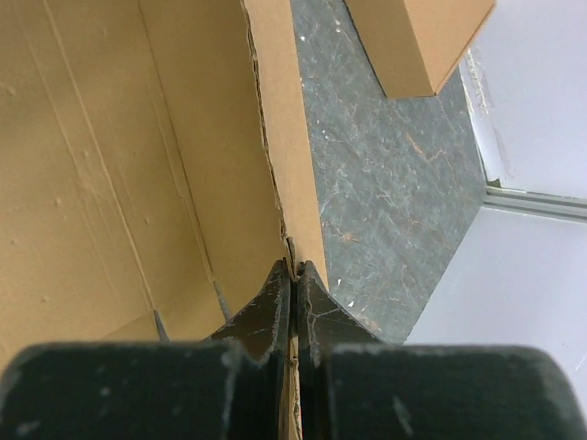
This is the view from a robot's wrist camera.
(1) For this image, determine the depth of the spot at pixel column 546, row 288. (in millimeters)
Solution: 629 mm from the camera.
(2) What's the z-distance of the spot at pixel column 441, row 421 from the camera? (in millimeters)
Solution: The camera is 30 mm from the spot at pixel column 441, row 421.
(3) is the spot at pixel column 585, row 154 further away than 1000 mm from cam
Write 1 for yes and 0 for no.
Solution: 0
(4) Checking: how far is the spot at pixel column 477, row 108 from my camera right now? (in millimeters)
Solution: The spot at pixel column 477, row 108 sits about 647 mm away.
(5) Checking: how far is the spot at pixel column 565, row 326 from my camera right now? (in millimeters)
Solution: That's 579 mm.
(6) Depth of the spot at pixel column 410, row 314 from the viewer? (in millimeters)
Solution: The depth is 633 mm.
